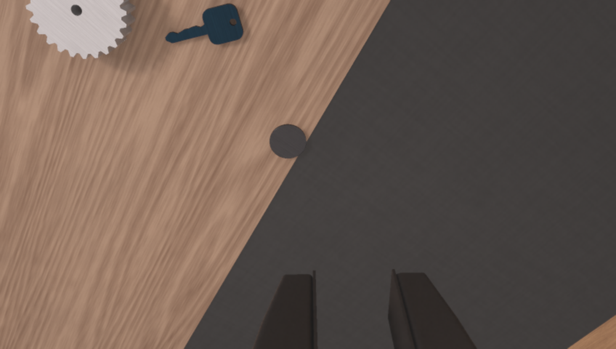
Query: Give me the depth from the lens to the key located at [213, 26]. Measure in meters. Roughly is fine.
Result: 0.28
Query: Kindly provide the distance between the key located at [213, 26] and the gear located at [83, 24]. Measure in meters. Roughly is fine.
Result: 0.07
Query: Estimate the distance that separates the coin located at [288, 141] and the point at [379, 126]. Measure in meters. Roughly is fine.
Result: 0.06
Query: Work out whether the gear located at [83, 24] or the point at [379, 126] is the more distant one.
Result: point at [379, 126]
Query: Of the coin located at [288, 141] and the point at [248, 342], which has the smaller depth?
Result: coin located at [288, 141]
